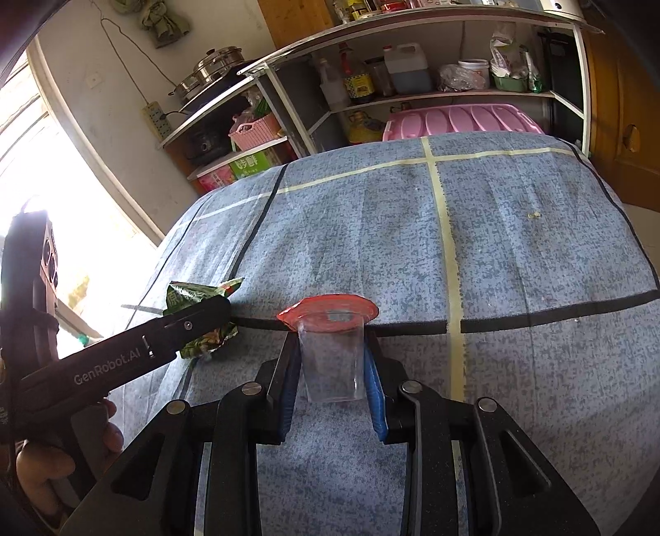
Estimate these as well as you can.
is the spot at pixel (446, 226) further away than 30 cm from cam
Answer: no
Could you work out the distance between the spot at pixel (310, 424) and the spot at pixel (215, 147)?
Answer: roughly 123.7 cm
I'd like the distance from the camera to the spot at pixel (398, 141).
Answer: 23.6 cm or so.
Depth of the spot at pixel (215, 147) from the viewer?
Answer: That's 99.7 cm.
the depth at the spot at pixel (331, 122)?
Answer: Roughly 96.9 cm.
